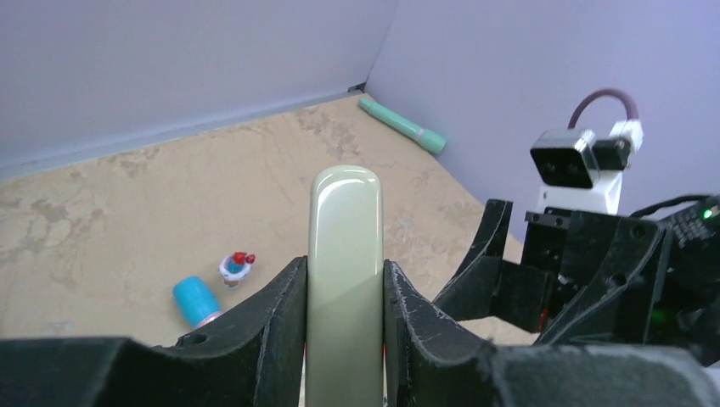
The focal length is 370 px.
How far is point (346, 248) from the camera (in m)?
0.131
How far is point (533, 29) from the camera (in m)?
0.665
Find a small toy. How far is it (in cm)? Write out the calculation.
Pixel: (236, 264)
Endpoints: (226, 257), (246, 276)
Size in pixels = √((246 − 226)² + (276 − 257)²) = 28 px
Actual size ≈ 3.7 cm
Distance from the camera = focal length × actual size ÷ size in pixels = 370 × 3.7 ÷ 28 = 48.9 cm
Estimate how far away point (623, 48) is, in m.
0.584
